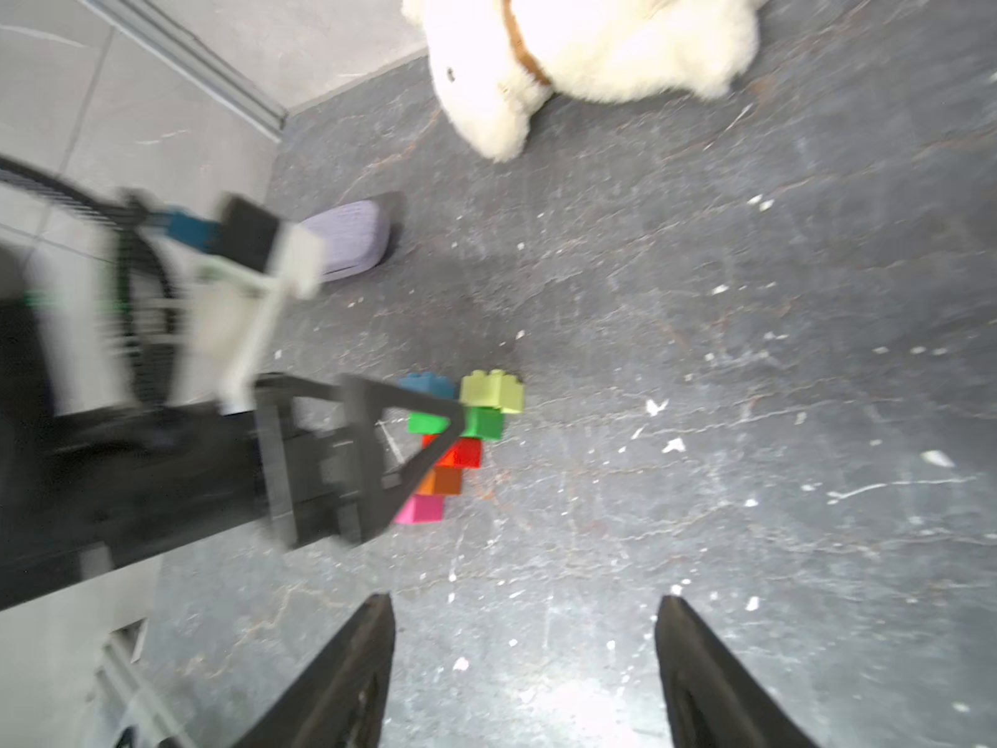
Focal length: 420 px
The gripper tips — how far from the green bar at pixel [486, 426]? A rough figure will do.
196 millimeters.
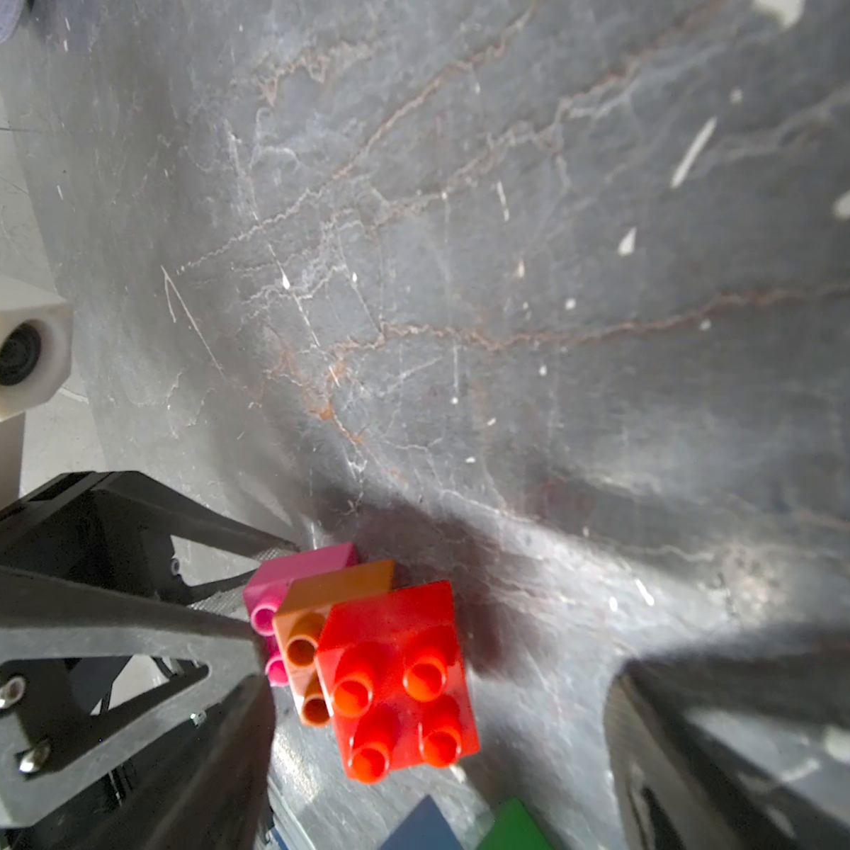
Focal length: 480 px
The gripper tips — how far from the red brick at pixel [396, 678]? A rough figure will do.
19 millimeters.
